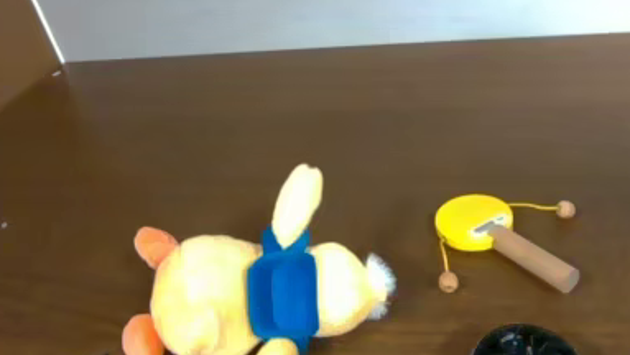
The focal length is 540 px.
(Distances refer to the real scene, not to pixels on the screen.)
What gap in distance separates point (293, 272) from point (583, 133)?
278 millimetres

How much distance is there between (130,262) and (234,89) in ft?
0.863

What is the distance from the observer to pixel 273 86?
584 mm

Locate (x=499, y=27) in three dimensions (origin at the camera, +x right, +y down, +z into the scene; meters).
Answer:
(0.204, -0.167, 0.578)

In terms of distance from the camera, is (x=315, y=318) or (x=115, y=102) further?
(x=115, y=102)

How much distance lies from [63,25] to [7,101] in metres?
0.124

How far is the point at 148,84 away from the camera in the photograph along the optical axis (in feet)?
2.128

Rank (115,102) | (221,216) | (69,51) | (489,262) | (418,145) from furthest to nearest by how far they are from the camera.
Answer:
(69,51)
(115,102)
(418,145)
(221,216)
(489,262)

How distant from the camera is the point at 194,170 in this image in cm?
47.2

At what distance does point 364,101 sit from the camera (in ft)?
1.705

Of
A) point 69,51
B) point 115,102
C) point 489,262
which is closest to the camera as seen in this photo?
point 489,262

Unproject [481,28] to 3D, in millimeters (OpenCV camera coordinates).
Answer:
(186, -166, 585)

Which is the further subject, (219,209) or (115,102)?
(115,102)

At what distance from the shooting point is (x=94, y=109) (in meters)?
0.617

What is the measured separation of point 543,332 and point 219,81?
469 millimetres

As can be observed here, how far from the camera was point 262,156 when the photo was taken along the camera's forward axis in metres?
0.469

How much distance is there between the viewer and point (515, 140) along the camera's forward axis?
0.417 metres

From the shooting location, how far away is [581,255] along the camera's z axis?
30.6cm

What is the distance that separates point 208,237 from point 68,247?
18.2cm

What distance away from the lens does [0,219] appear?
0.464 metres

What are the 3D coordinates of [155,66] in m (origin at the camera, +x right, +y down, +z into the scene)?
(-0.195, -0.137, 0.691)

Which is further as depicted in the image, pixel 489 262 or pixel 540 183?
pixel 540 183

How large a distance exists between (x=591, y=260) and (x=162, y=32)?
0.576 m
